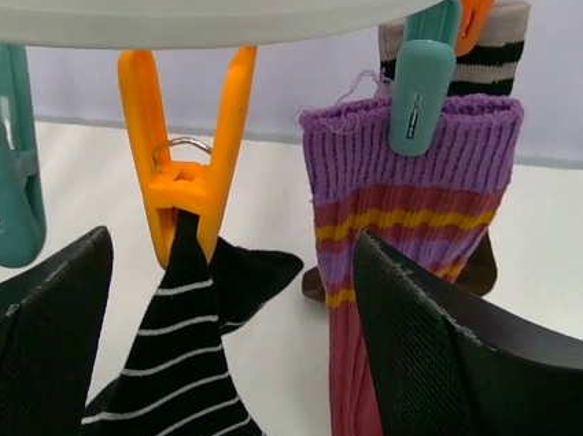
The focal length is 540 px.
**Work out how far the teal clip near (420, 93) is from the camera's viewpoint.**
Close to 0.163 metres.

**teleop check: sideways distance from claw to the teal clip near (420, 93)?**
0.057 metres right to line up with the teal clip near (420, 93).

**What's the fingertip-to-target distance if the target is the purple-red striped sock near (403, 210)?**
0.082 metres from the fingertips.

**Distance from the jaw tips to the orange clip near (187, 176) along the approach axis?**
Roughly 0.007 metres.

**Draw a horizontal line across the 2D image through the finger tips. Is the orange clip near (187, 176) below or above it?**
The orange clip near (187, 176) appears above the finger tips in the 2D image.

